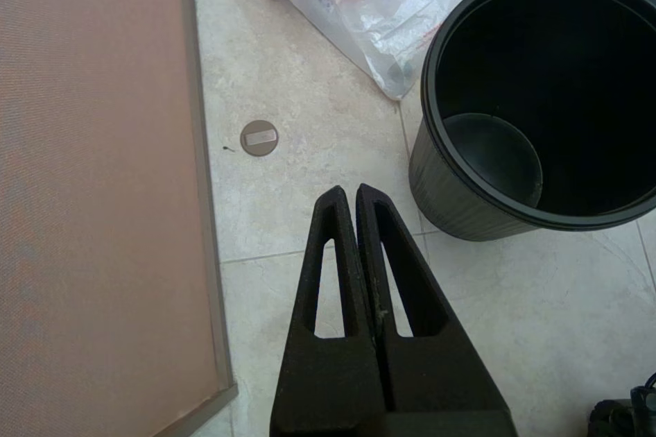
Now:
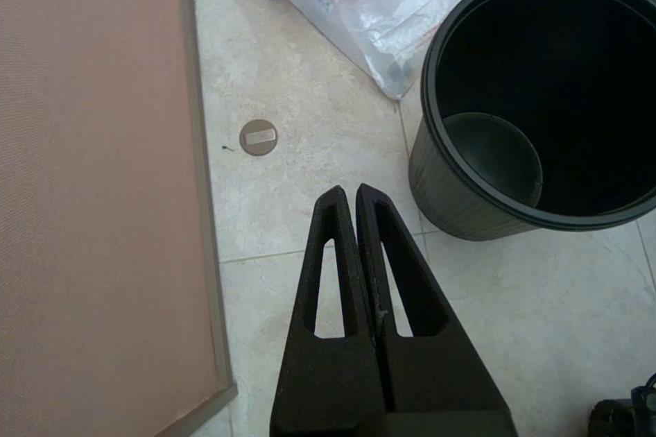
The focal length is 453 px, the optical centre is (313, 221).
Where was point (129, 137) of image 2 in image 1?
[130, 137]
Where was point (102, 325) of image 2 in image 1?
[103, 324]
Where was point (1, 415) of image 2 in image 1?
[4, 413]
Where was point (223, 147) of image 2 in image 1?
[224, 148]
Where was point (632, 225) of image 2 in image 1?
[632, 226]
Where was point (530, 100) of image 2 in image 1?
[530, 101]
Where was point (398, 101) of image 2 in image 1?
[398, 102]
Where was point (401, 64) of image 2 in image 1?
[401, 64]
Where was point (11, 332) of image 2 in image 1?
[13, 330]
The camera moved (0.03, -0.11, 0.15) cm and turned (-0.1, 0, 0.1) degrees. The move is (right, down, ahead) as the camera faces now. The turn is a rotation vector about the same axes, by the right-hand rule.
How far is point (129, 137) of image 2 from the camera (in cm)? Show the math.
Same point in image 1: (130, 137)
Lens distortion: small
Without the rotation = (130, 137) rotated by (0.1, 0, -0.1) degrees = (130, 137)
Shift in x = 130 - 129 = 1 px, too small to triangulate
Depth by eye ≈ 42.3 cm
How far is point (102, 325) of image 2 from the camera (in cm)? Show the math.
Same point in image 1: (103, 324)
Lens distortion: small
Without the rotation = (103, 324) rotated by (0.1, 0, -0.1) degrees = (103, 324)
Shift in x = 103 - 102 = 1 px, too small to triangulate
Depth by eye ≈ 33.6 cm
